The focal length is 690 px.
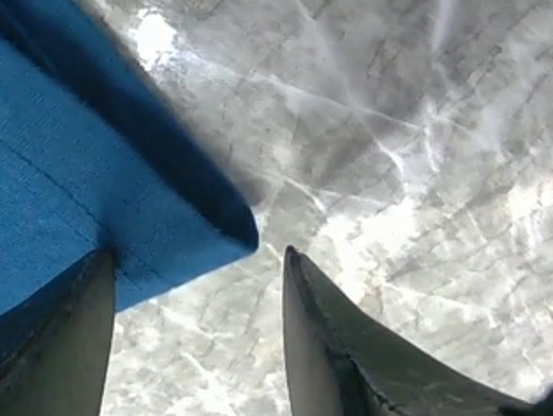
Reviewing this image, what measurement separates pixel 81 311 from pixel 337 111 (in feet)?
0.203

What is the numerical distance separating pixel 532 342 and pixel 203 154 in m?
0.120

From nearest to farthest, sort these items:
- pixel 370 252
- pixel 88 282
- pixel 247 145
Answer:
pixel 88 282 < pixel 247 145 < pixel 370 252

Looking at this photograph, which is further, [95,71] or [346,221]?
[346,221]

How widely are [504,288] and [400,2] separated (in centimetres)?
9.4

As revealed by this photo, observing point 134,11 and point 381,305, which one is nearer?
point 134,11

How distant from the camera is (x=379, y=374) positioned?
0.278ft

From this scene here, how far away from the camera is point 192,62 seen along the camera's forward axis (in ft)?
0.417

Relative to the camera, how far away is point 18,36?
0.116 meters

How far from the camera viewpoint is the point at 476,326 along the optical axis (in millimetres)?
199

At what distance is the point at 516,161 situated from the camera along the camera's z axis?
5.96 inches

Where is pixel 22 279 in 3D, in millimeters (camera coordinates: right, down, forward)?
(-60, 17, 159)

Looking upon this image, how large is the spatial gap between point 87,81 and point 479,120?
0.255ft

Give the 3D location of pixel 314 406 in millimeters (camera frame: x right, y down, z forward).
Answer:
(5, 27, 98)

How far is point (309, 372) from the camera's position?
0.343 feet

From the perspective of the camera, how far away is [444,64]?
0.429 feet

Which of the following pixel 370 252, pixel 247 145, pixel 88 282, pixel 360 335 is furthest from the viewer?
pixel 370 252

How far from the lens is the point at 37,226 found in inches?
5.79

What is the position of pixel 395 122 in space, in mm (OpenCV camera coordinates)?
(24, -17, 141)

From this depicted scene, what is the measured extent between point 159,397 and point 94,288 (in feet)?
0.353

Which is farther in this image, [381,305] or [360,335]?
[381,305]

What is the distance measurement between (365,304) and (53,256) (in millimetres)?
83

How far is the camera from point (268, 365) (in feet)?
0.691
